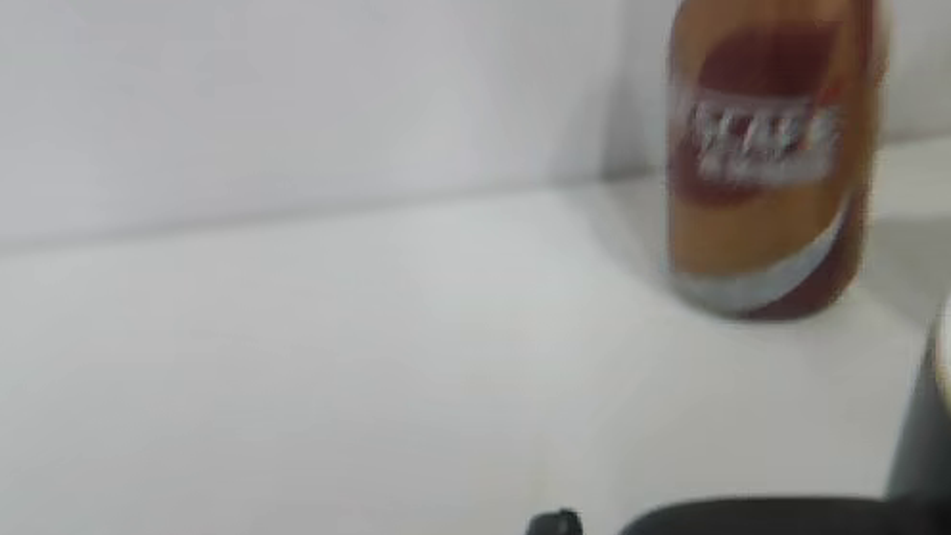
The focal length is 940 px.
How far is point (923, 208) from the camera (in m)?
0.31
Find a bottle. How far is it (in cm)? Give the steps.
Position in the image: (777, 52)
Edge pixels: (670, 111), (879, 111)
Apparent size = 879 - 670 = 209 px
Physical size ≈ 5.2 cm
Depth = focal length · physical size / apparent size = 940 · 5.2 / 209 = 23.4 cm
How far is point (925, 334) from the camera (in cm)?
25.3
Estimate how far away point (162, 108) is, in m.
0.30
